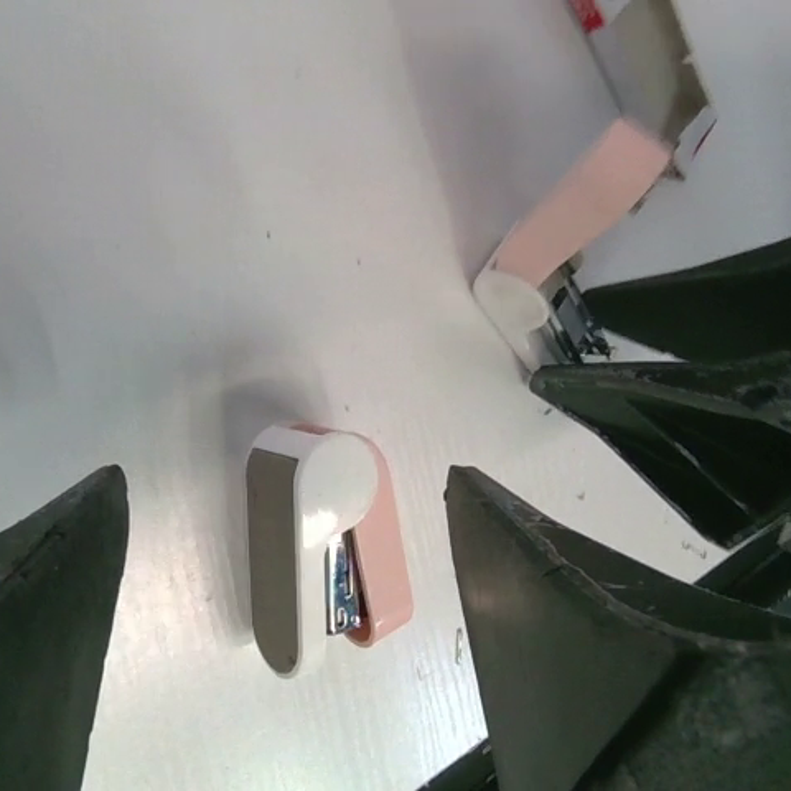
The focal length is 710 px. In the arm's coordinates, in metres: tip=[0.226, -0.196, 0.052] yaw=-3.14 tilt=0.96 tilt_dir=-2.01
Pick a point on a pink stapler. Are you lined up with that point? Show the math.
Pink stapler: at (328, 564)
Spot straight below the gripper: (199, 459)
Offset right in the picture ≈ 0.025 m
Offset up in the picture ≈ -0.026 m
Picture right, in the arm's axes = (cos(yaw), sin(yaw)) = (cos(-3.14), sin(-3.14)) = (-1.000, -0.002)
Picture up, in the arm's axes = (-sin(yaw), cos(yaw)) = (0.002, -1.000)
Move = offset right · picture right + offset up · picture up = 0.025 · (-1.000, -0.002) + (-0.026) · (0.002, -1.000) = (-0.025, 0.026) m
Goal = tip + move = (0.226, -0.196) + (-0.025, 0.026) = (0.201, -0.170) m
Length of the move = √((-0.025)² + 0.026²) = 0.036 m
Lined up (within 0.02 m)? 0.036 ≥ 0.02, so no
